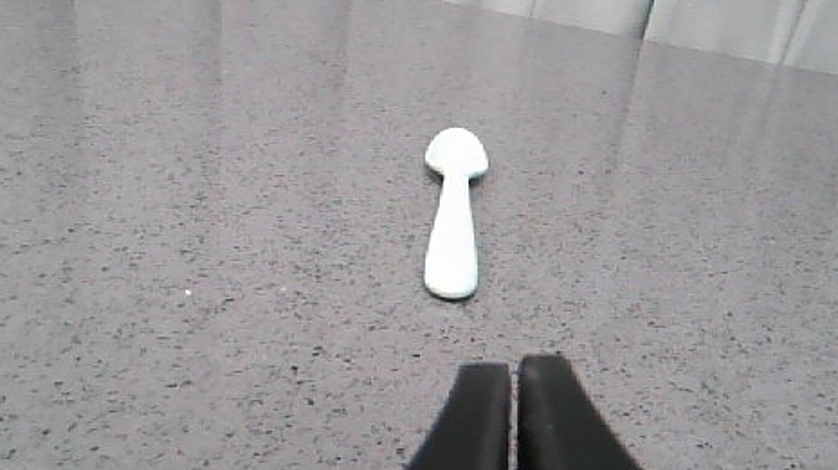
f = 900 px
The TCP must translate sideways to align with the spoon, by 2 cm left.
Counting only the direction the gripper points, the spoon is ahead of the jaw tips by 33 cm.
